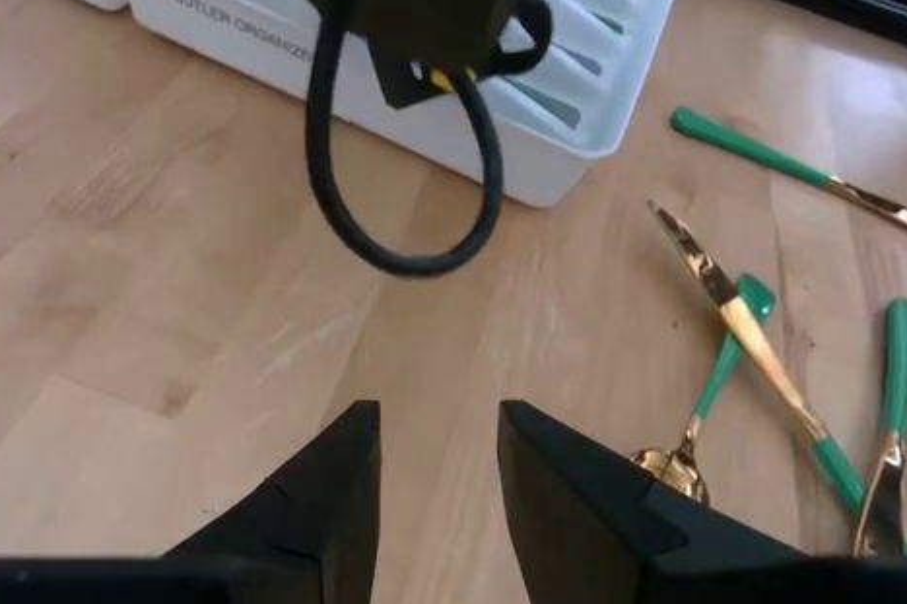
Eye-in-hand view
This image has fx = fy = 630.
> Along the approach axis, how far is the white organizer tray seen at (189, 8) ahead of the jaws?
About 10.1 in.
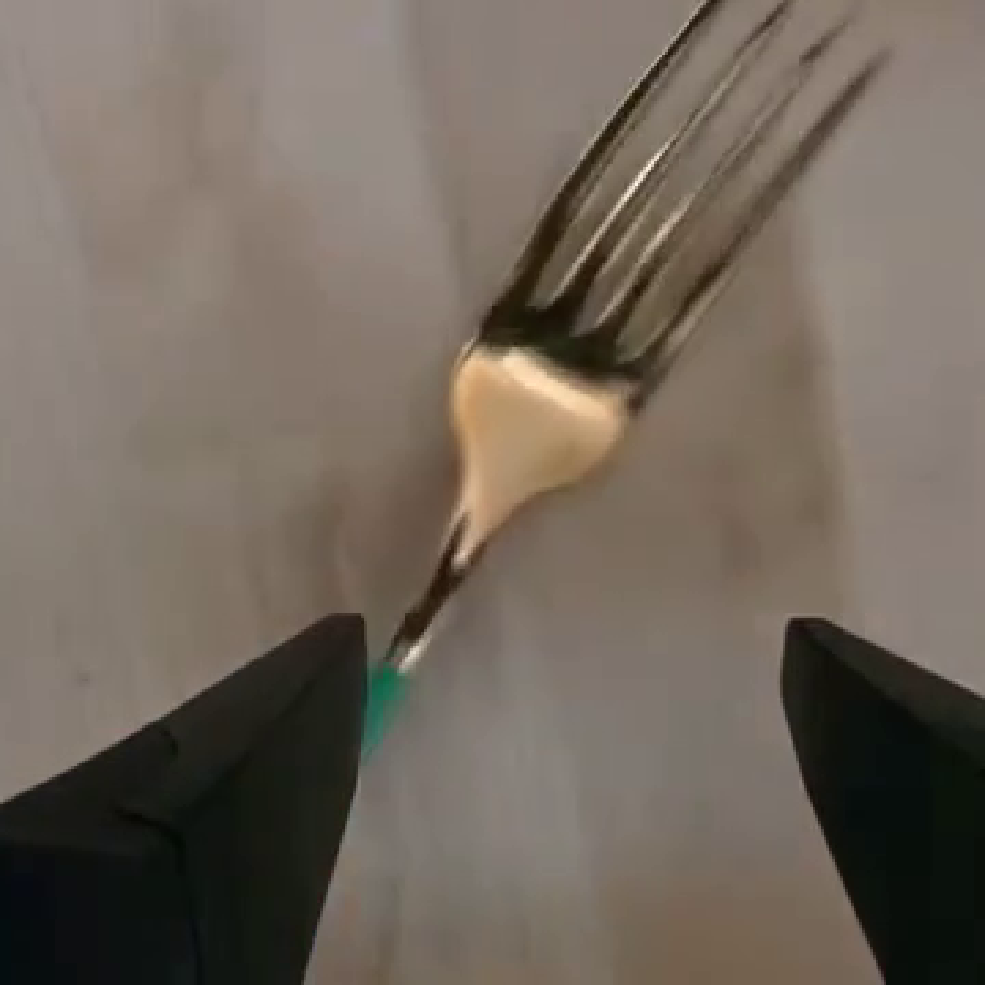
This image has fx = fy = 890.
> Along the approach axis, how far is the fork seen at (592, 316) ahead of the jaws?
About 1.1 in.
